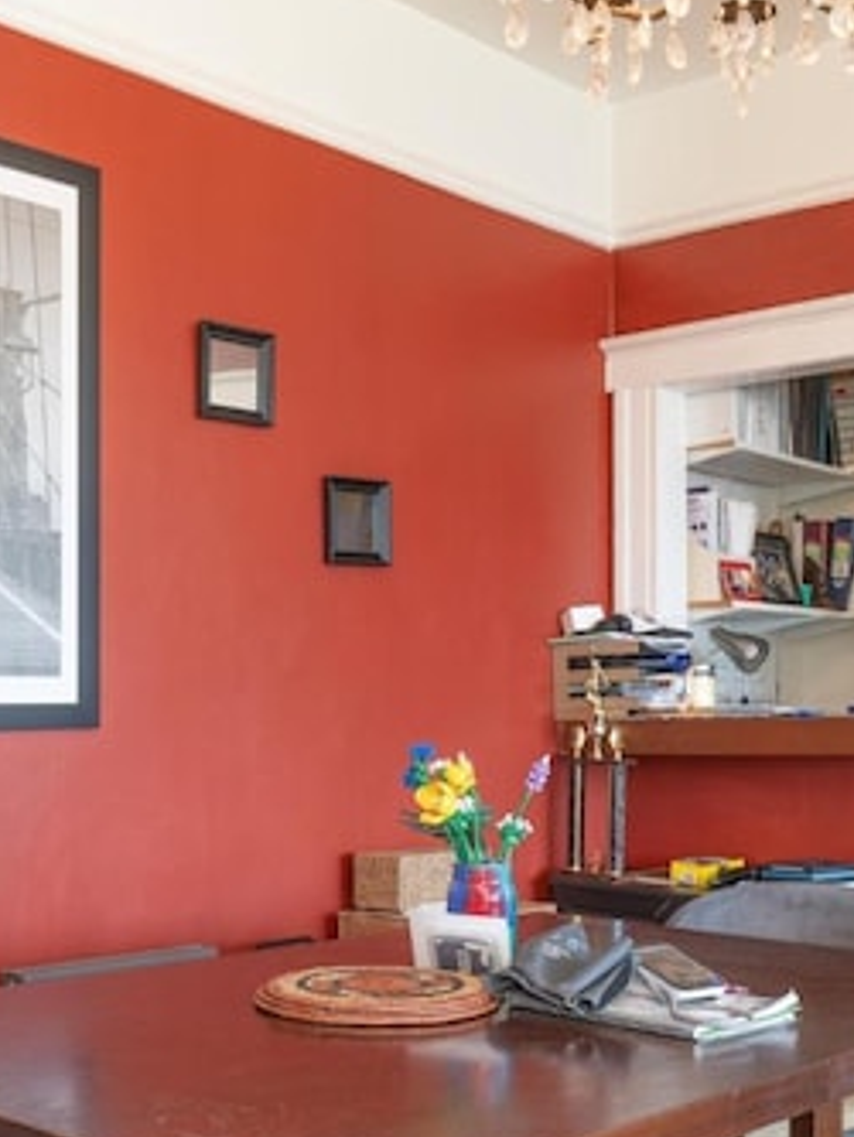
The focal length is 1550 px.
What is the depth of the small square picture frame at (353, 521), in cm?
352.7
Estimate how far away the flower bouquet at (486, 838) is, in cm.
203.9
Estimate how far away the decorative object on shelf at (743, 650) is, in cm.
522.3
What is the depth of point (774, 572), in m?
5.05
